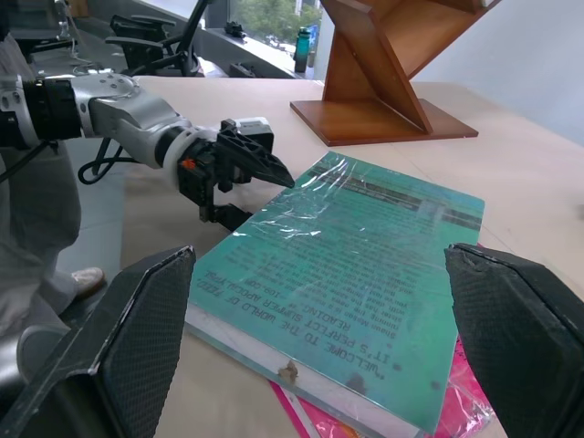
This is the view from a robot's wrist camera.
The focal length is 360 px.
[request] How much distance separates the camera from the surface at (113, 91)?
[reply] The surface at (113, 91) sits 320 mm from the camera.
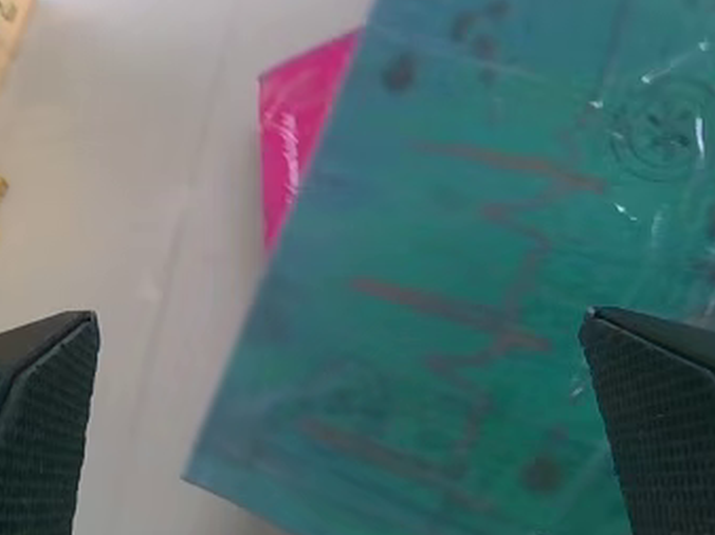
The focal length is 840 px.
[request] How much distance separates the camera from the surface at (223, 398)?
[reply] The surface at (223, 398) sits 211 mm from the camera.
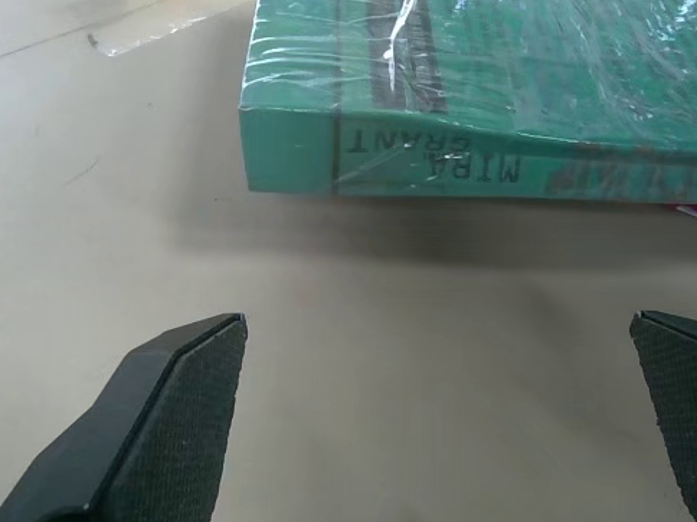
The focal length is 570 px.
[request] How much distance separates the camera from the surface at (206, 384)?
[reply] The surface at (206, 384) sits 82 mm from the camera.
